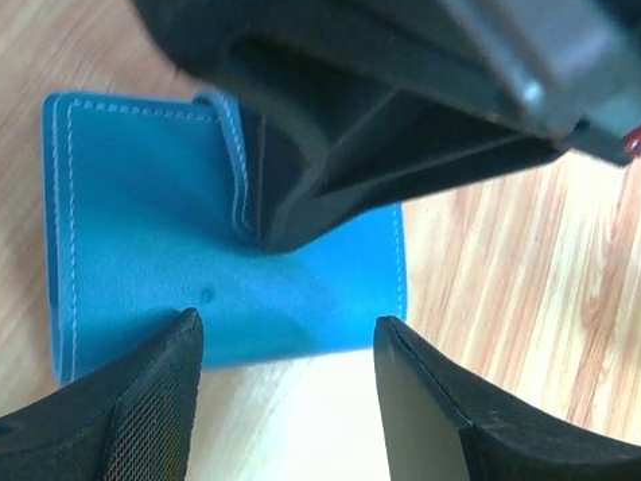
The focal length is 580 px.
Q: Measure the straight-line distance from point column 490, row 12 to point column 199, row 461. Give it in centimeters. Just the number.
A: 15.7
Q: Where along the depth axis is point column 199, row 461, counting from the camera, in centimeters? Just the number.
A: 16.5
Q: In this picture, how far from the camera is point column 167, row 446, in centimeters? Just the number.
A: 11.0
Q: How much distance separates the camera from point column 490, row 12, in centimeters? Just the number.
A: 3.8
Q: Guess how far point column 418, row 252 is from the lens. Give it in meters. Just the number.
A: 0.221
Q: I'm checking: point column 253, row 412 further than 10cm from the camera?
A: yes
